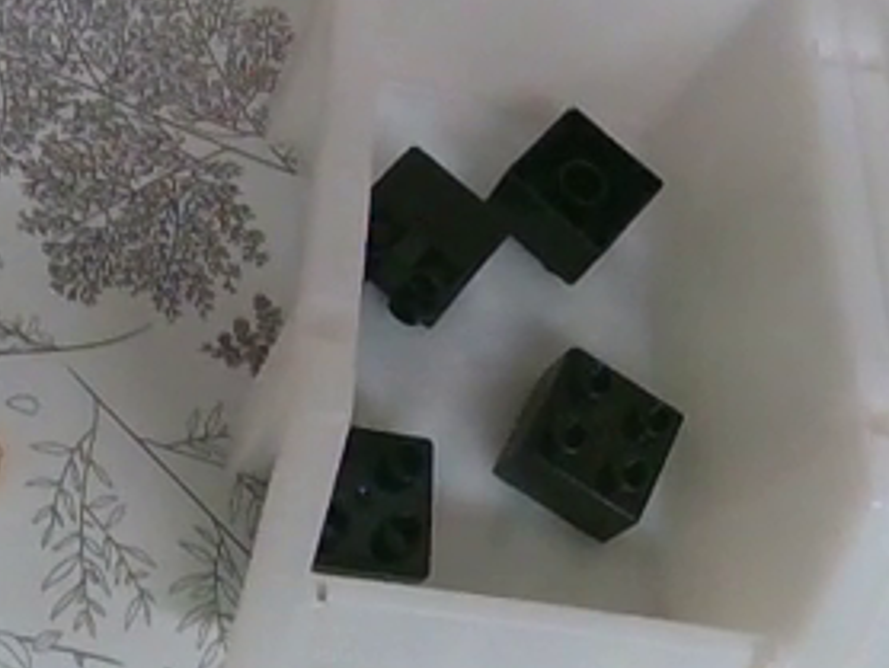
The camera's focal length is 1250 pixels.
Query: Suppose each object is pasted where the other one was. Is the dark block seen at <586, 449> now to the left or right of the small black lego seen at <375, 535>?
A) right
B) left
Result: B)
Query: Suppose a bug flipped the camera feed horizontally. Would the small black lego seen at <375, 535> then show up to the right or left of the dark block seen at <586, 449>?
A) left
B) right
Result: B)
